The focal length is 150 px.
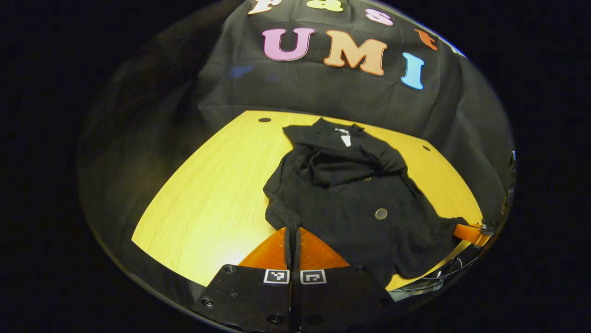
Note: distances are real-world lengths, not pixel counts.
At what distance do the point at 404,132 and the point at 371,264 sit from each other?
3.035 ft

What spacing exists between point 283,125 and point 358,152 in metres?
0.320

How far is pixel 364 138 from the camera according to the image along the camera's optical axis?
1.451 ft

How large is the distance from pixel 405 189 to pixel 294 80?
0.777 meters

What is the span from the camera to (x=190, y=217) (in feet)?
0.650

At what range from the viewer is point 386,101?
0.636 metres

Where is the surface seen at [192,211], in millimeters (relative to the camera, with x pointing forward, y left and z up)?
(208, 189, -90)

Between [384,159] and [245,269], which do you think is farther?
[384,159]

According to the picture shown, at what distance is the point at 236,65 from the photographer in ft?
2.007

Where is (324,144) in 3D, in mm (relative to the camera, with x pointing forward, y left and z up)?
(354, -72, 68)

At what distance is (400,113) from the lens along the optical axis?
0.654 m

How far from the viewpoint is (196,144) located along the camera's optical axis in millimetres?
776

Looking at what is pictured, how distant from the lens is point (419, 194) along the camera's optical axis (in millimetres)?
254

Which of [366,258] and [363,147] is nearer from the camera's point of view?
[366,258]

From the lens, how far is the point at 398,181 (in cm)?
30.4

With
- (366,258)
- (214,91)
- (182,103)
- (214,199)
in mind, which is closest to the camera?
(366,258)

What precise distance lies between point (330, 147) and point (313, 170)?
86 mm

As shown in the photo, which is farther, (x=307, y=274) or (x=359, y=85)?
(x=359, y=85)

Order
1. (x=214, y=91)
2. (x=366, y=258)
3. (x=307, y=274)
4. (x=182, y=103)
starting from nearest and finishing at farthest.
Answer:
1. (x=307, y=274)
2. (x=366, y=258)
3. (x=182, y=103)
4. (x=214, y=91)

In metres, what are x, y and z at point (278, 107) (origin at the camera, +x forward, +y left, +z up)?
(0.798, 0.105, 0.411)

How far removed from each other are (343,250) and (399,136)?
725 millimetres

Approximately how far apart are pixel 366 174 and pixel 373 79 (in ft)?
2.248

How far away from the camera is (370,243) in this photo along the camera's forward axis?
178 millimetres
